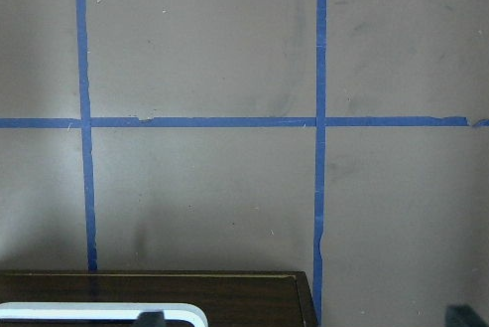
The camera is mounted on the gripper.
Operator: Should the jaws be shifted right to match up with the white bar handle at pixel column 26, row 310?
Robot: no
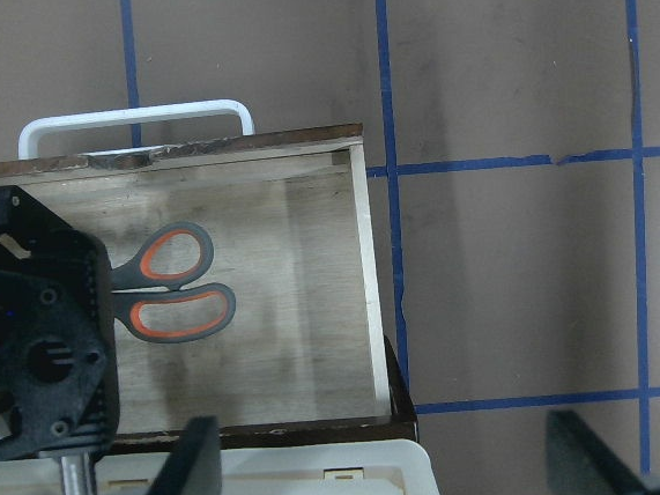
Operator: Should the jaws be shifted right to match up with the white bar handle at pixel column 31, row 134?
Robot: no
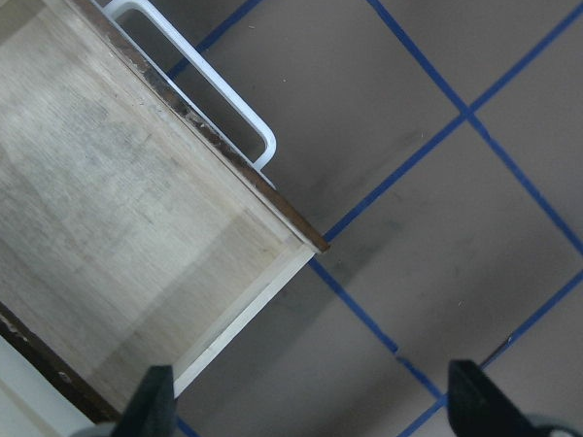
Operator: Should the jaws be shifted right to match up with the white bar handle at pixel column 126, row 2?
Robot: no
